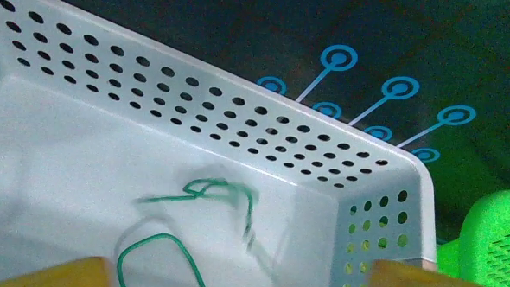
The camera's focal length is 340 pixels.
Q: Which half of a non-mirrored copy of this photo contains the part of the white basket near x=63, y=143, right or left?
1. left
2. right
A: 1
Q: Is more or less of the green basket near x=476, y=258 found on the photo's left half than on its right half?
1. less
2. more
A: 1
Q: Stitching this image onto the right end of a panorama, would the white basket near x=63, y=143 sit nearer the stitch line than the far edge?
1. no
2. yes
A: 2
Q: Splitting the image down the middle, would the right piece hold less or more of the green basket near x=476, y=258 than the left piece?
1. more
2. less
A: 1
